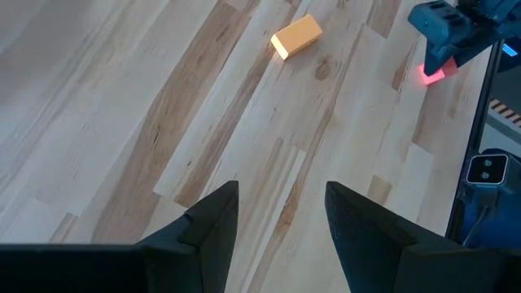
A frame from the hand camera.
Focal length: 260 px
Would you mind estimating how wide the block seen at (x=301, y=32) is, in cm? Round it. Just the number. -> 3
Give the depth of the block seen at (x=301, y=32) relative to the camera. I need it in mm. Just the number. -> 315
